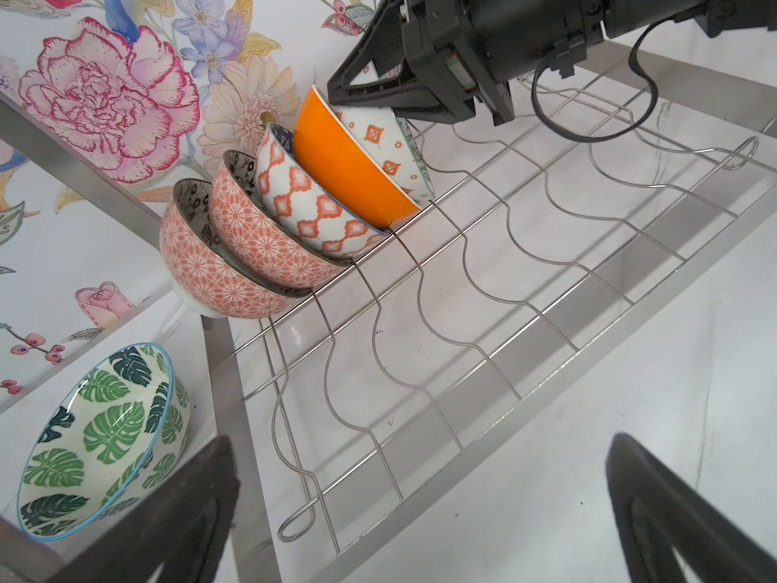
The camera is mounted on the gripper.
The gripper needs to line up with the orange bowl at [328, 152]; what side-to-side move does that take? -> 5.9 cm left
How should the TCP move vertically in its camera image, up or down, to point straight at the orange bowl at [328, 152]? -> up
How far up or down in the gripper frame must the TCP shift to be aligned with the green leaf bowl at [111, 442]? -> 18.9 cm down
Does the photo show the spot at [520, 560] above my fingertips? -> no
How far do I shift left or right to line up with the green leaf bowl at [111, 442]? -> 25.6 cm left
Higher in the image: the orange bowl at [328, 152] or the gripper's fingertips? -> the orange bowl at [328, 152]
